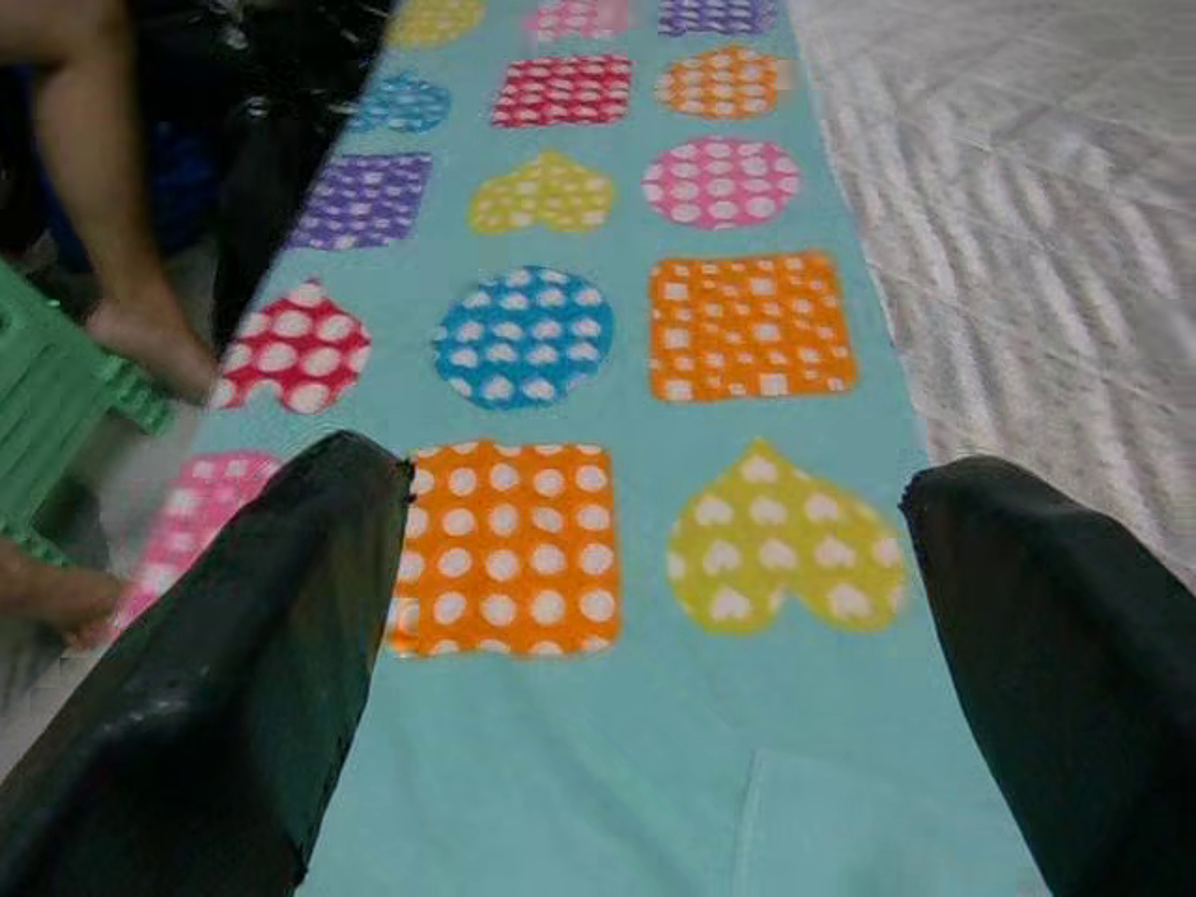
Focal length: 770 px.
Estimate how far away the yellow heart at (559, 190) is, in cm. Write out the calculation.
True size ≈ 12.0 cm
Edges: (476, 194), (614, 188)
Apparent size = √((614 - 476)² + (194 - 188)²) = 138 px
Depth = focal length × true size / apparent size = 770 × 12.0 / 138 = 67.0 cm
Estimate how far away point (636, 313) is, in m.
0.554
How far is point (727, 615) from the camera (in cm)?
40.3
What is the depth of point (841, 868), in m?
0.323
